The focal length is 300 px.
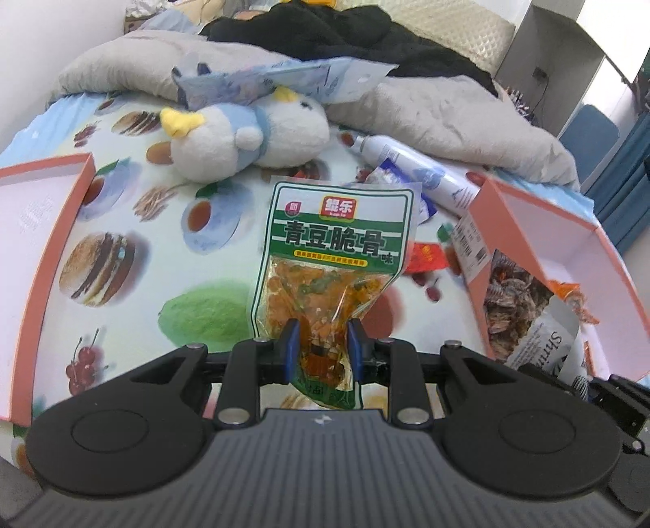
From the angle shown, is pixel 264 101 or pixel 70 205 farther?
pixel 264 101

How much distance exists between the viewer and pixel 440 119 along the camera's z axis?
592mm

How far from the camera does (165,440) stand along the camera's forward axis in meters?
0.047

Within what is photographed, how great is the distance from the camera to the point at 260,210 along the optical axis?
367mm

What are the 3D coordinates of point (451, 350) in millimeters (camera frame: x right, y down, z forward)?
(44, 34, 96)

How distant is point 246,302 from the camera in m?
0.283

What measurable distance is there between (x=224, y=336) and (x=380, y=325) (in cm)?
15.6

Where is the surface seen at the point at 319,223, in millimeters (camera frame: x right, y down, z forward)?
(-3, -18, 170)

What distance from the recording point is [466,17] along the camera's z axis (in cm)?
128.0

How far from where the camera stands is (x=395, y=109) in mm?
520

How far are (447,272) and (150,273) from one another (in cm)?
35.9

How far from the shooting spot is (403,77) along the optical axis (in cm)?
65.4

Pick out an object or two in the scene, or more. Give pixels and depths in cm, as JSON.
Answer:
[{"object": "plush bird", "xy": [243, 137], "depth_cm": 31.9}, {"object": "green-and-white snack pouch", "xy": [336, 247], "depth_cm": 16.7}]

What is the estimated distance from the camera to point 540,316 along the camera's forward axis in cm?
16.5

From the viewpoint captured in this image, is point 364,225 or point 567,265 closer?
point 364,225

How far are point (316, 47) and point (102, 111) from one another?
18.63 inches

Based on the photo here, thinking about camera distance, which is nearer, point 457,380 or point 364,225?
point 457,380

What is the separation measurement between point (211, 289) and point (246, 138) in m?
0.173
